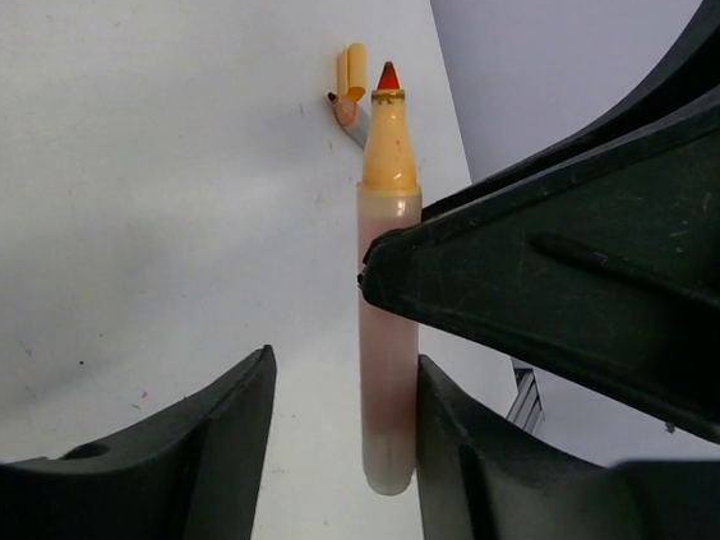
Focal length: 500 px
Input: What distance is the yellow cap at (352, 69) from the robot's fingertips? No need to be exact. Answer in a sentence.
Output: The gap is 30 centimetres.
